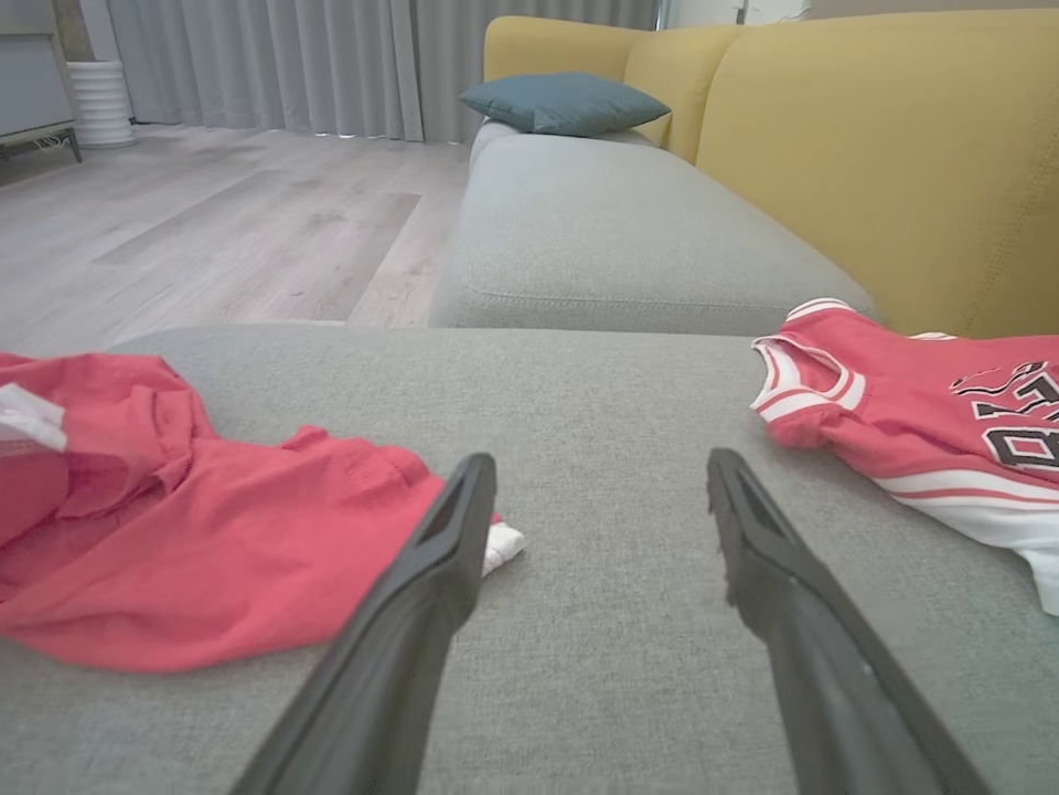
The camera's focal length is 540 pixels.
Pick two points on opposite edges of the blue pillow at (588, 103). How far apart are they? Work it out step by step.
Actual size ≈ 61.5 cm
Opposite edges: (466, 103), (663, 103)
Size in pixels = 663 - 466 = 197 px
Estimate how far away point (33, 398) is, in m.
0.184
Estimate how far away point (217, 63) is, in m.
2.945
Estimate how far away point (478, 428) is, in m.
0.297
